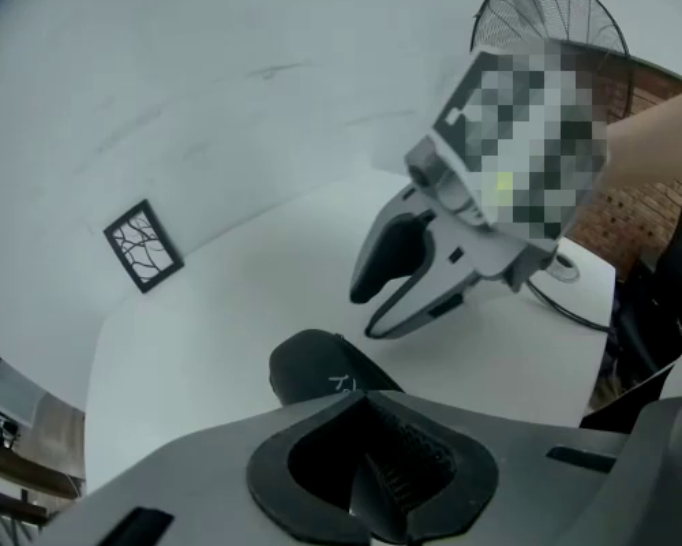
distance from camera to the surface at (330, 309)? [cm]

It's about 22.7 cm away.

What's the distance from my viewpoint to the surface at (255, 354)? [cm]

Estimated at 20.2 cm.

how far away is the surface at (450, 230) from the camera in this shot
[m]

Estimated at 0.112 m.

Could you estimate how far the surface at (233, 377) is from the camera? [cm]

I'd estimate 18.5 cm.

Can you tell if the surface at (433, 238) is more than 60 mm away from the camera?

yes

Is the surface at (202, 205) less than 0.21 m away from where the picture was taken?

no

